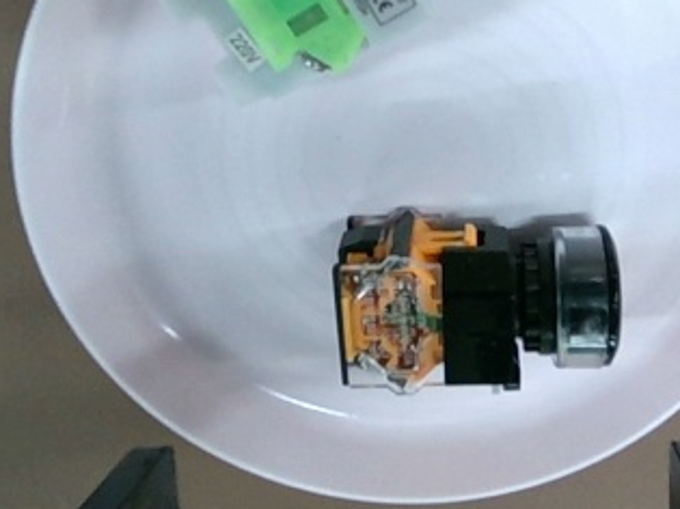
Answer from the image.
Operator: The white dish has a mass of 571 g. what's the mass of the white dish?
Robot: 571 g
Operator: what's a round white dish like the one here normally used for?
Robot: It's normally used for holding or serving food.
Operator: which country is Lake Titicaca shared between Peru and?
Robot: Lake Titicaca is shared between Peru and Bolivia.
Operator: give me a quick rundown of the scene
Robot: A round white dish sits on a brownish surface, holding a black and orange electrical part with a clear cover and a round head. A bright green part in clear plastic is partly cut off at the top. Dark gripper tips show at the bottom left and right edges.
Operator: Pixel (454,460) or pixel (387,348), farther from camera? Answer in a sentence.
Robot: That would be pixel (454,460).
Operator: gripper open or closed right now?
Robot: Open, jaws wide apart
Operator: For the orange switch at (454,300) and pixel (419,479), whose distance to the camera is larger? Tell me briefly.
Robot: Looks like pixel (419,479).
